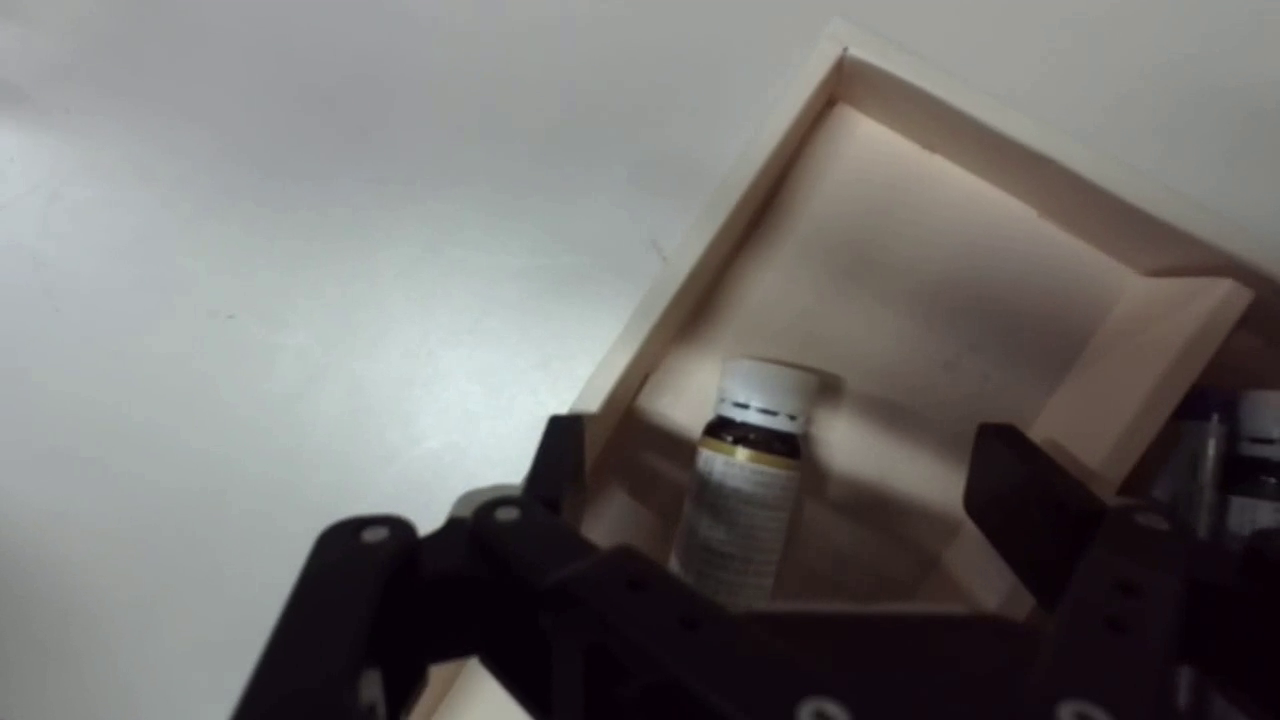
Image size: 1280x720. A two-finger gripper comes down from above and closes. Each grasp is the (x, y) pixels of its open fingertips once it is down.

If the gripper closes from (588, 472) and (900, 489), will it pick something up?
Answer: Yes

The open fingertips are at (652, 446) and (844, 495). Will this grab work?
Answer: Yes

